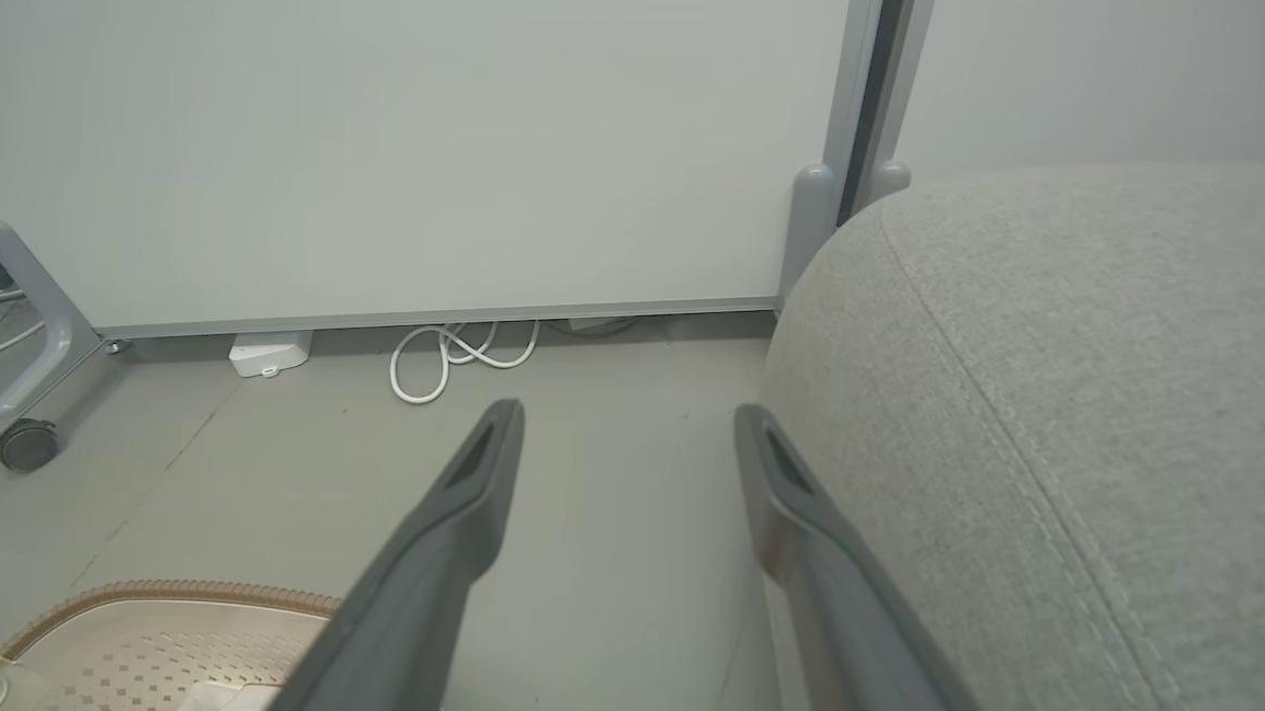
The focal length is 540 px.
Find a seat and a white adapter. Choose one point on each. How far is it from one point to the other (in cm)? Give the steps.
Seat: at (1089, 383), depth ~ 15.7 cm
White adapter: at (268, 352), depth ~ 72.8 cm
Offset in the image plane ~ 64.1 cm
Depth offset = 72.8 - 15.7 = 57.1 cm
Straight-line distance = sqrt(offset in the image plane**2 + depth offset**2) = sqrt(64.1**2 + 57.1**2) = 85.8 cm
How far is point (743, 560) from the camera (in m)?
0.50
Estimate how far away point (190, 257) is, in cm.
63.3
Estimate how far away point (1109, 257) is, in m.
0.19
